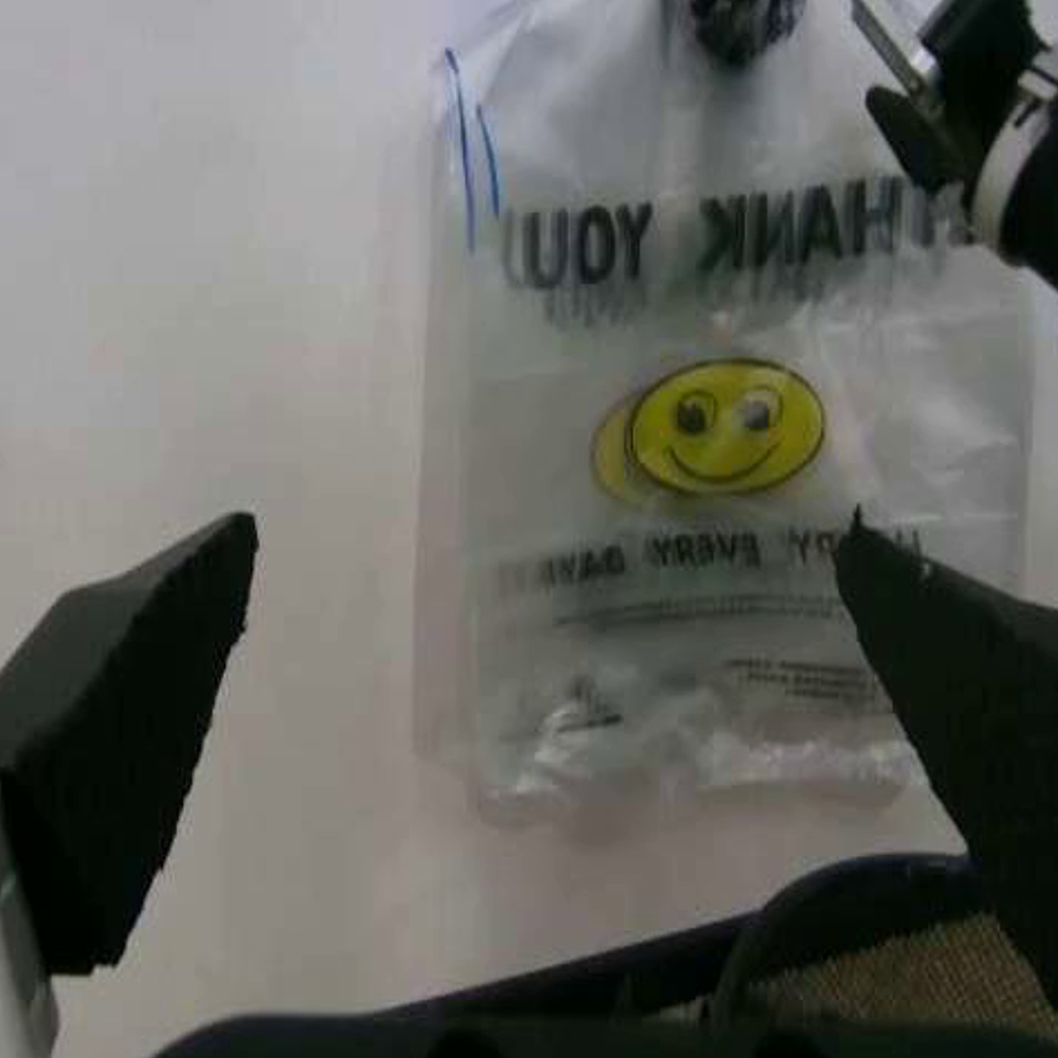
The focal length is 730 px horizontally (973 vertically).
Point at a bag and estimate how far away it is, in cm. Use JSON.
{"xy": [716, 338], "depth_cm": 41.6}
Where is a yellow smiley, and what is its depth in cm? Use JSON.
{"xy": [728, 428], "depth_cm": 42.4}
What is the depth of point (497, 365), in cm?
37.4
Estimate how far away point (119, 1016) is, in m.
0.48
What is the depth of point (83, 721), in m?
0.08
